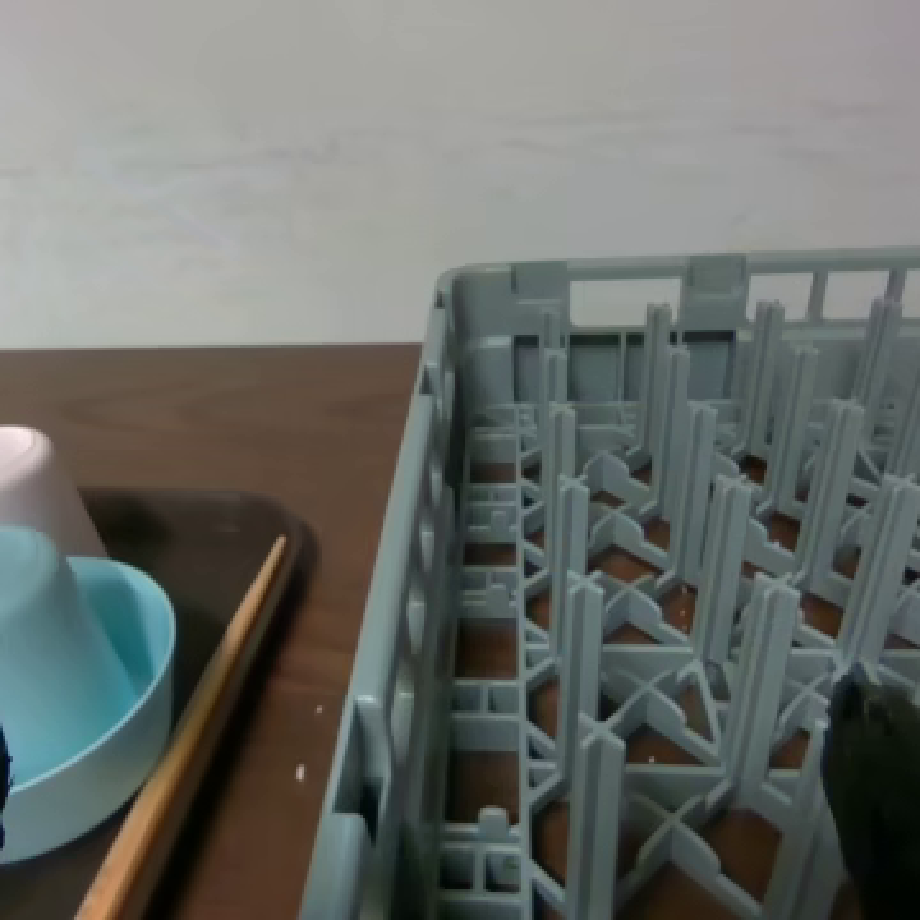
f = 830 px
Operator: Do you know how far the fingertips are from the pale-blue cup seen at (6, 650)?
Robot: ~192 millimeters
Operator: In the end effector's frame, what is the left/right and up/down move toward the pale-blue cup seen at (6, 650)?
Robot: left: 117 millimeters, down: 84 millimeters
